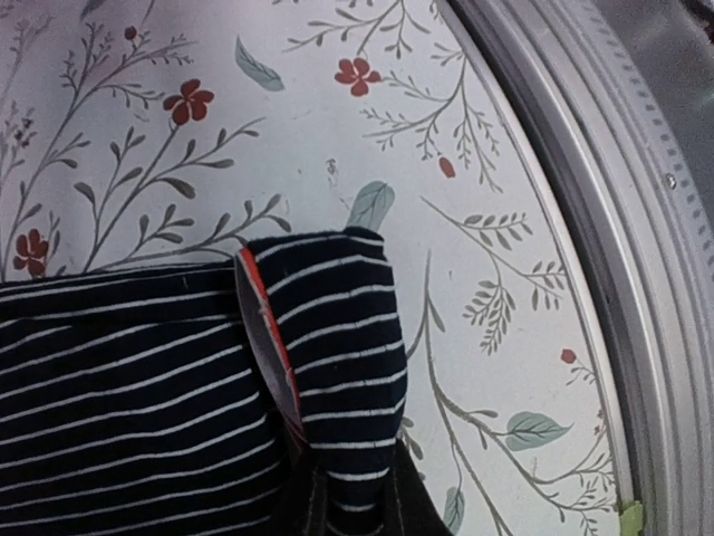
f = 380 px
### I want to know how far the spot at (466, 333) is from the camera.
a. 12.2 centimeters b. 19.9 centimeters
a

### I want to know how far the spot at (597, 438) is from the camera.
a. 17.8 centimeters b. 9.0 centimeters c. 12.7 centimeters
c

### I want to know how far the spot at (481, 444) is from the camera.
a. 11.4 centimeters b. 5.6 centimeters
a

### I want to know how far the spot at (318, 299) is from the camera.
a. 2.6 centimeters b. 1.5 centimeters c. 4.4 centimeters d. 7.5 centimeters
d

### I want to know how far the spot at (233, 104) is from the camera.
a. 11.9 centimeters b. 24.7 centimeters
a

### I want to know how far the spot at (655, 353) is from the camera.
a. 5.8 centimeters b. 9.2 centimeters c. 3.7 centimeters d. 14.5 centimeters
d

